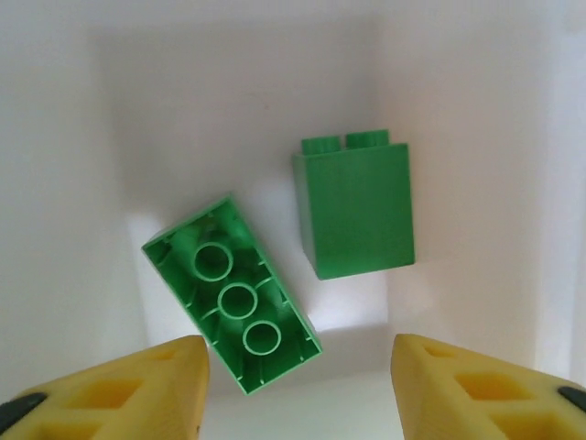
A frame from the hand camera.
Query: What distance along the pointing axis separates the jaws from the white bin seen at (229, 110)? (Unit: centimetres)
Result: 6.2 cm.
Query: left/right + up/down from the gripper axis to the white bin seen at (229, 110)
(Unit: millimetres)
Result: Move 25 mm left and 52 mm up.
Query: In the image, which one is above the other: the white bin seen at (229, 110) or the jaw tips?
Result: In the image, the white bin seen at (229, 110) is above the jaw tips.
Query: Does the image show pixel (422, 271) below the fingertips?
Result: No.
